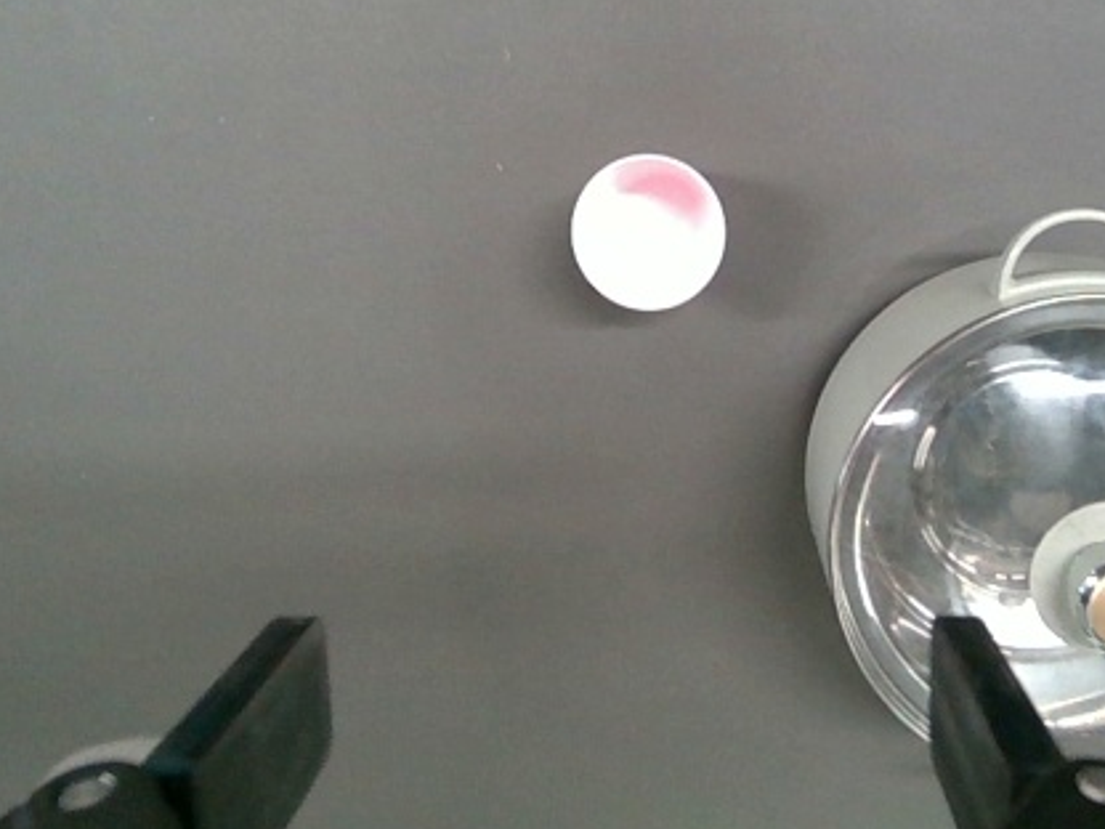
[request] Does the cup at (649, 232) fit in 200 millimeters of space side to side?
[reply] yes
[request] Give me the depth of the cup at (649, 232). Give it in millimetres.
[reply] 548 millimeters
[request] How far apart are the pot at (1087, 530) and the cup at (649, 232) in real space, point to point in millimetres?
[reply] 257 millimeters
[request] If I'm looking through this camera, how far away is the pot at (1087, 530) in millimetres?
[reply] 435 millimeters
